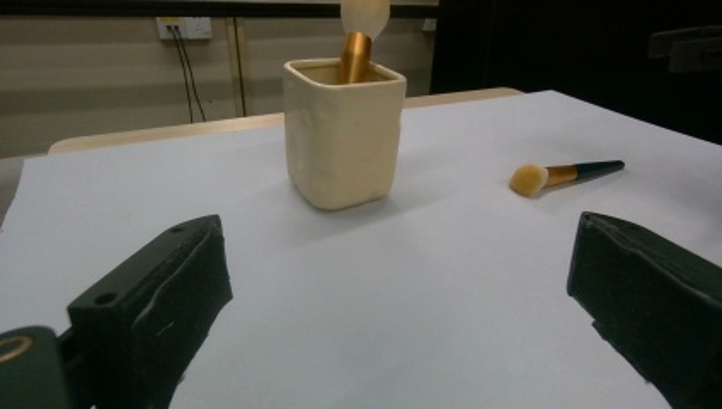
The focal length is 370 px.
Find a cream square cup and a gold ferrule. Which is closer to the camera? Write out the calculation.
Cream square cup: pixel (341, 115), depth ~ 26.5 cm
Gold ferrule: pixel (356, 46), depth ~ 30.7 cm
Depths: 26.5 < 30.7
Closer: cream square cup
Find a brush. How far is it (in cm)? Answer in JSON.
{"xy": [532, 178], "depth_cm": 35.8}
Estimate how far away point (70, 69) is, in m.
1.147
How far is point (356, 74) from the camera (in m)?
0.313
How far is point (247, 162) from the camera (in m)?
0.383
